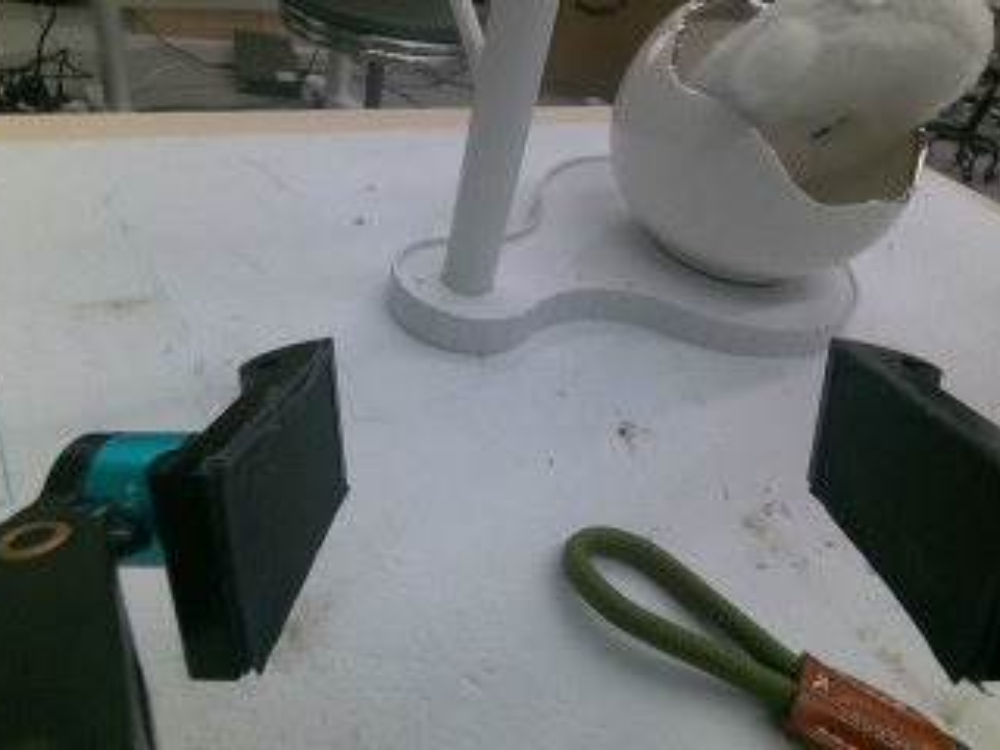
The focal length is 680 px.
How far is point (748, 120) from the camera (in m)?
0.246
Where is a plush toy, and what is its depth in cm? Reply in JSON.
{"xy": [839, 70], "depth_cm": 23.3}
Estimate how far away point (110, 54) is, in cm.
144.1
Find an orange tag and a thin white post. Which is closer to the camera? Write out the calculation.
Orange tag: pixel (848, 717), depth ≈ 15.7 cm
Thin white post: pixel (470, 260), depth ≈ 24.7 cm
Comparison: 15.7 < 24.7
Answer: orange tag
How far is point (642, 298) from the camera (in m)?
0.283
